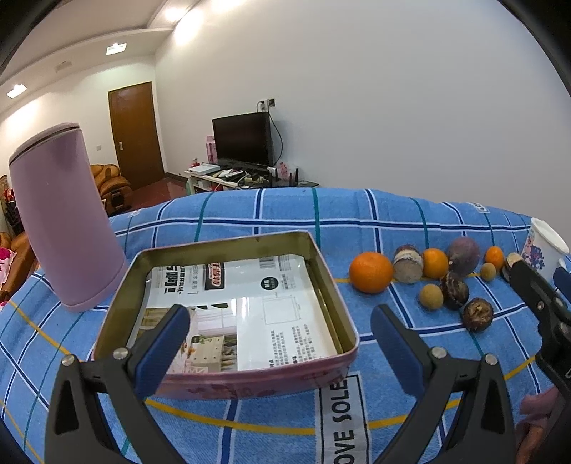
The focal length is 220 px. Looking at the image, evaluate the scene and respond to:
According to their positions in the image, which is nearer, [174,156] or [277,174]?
[277,174]

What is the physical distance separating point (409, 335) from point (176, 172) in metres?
4.03

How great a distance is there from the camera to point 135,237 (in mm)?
300

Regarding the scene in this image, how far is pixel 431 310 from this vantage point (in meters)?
0.18

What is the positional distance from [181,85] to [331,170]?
259.8 centimetres

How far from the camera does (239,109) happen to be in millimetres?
1746

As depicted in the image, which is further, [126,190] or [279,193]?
[126,190]

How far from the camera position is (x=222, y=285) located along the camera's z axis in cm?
23.4

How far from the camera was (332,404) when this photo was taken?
0.12 m

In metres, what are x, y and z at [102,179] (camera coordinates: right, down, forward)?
(-2.756, -1.015, 2.459)

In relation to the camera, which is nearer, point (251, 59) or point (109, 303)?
point (109, 303)

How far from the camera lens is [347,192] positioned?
0.947 feet

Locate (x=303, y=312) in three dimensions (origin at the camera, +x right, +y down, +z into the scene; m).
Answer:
(0.024, 0.065, 0.200)

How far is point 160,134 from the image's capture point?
334.3cm

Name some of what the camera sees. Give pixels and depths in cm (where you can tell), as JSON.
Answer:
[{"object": "table", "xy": [357, 213], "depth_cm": 27.3}, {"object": "pink tumbler", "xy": [64, 221]}, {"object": "purple round fruit", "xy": [463, 251], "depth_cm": 20.1}, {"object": "large orange", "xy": [370, 272], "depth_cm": 20.4}, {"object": "white mug", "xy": [544, 246]}, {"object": "tin box", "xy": [228, 382], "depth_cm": 11.2}]

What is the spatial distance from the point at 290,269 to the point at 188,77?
10.154 ft

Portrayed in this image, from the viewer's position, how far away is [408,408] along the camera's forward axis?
10.6 centimetres

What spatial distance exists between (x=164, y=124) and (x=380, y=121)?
3610mm
